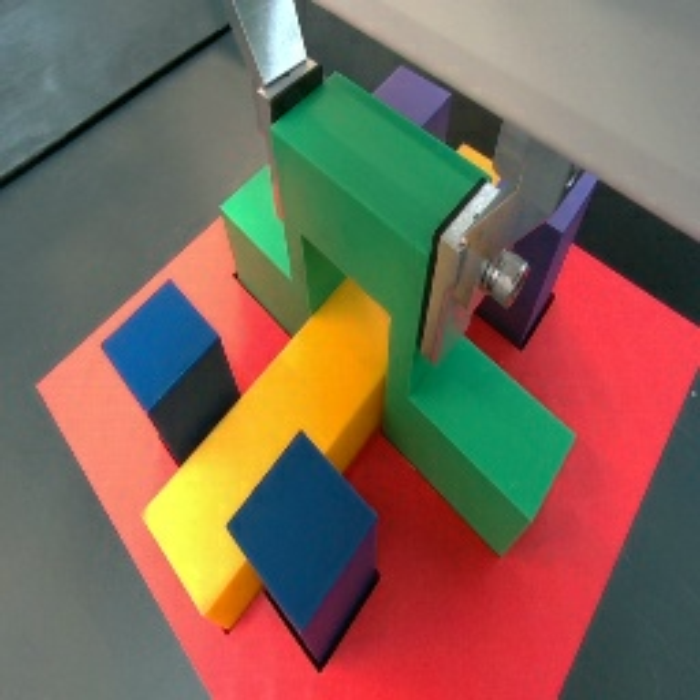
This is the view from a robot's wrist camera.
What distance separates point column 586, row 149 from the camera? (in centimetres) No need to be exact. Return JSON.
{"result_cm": 7}

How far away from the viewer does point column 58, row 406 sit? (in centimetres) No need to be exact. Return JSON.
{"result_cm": 20}

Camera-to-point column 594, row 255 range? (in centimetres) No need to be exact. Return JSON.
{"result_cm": 28}

